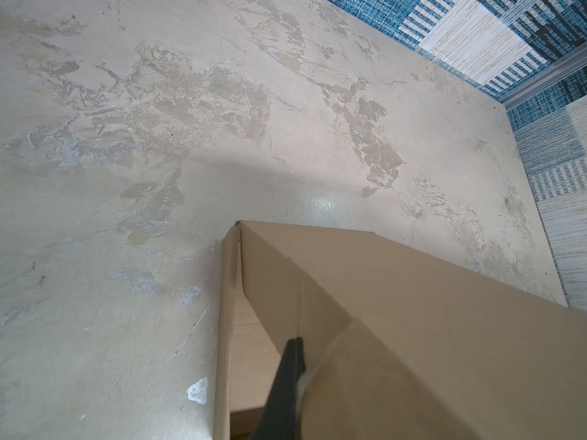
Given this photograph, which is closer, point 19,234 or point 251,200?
point 19,234

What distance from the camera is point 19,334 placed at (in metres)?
0.171

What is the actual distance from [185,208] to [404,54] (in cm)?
51.7

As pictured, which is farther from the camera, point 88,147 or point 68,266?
point 88,147

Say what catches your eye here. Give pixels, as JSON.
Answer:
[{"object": "paper box", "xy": [459, 335]}]

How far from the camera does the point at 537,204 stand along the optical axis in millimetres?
605

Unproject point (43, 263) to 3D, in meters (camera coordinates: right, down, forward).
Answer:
(-0.180, 0.029, 0.184)

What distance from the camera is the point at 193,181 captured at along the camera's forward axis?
0.243m

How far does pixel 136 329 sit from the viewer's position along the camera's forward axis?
197 millimetres

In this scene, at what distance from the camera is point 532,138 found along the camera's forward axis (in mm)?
623

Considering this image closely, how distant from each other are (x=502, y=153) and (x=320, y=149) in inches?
20.73

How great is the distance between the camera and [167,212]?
0.744 feet

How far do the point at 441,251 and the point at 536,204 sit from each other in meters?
0.463

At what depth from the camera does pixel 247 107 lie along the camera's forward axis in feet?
0.957

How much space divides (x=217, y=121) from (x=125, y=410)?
0.246 m

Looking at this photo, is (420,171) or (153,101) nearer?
(153,101)

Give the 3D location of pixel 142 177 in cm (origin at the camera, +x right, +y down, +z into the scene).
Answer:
(-13.5, -3.6, 22.6)

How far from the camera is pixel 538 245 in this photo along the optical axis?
52.1 cm
